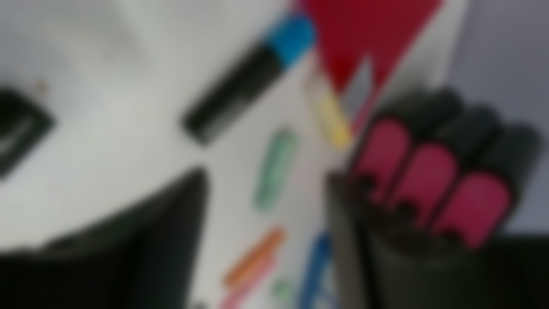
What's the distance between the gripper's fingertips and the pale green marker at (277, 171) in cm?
~17.2 centimeters
